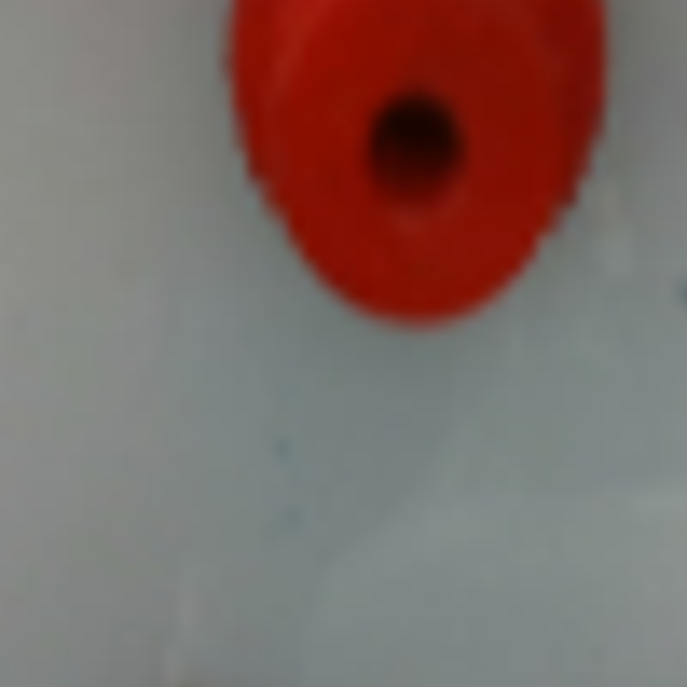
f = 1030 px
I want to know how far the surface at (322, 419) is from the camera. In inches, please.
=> It's roughly 10.1 in from the lens.
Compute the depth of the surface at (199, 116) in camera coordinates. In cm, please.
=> Somewhere near 22.9 cm.
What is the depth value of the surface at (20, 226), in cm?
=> The surface at (20, 226) sits about 24.9 cm away.
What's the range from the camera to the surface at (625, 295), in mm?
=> Approximately 233 mm.
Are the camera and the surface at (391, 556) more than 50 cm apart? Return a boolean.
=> False
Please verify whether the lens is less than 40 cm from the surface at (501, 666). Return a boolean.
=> True
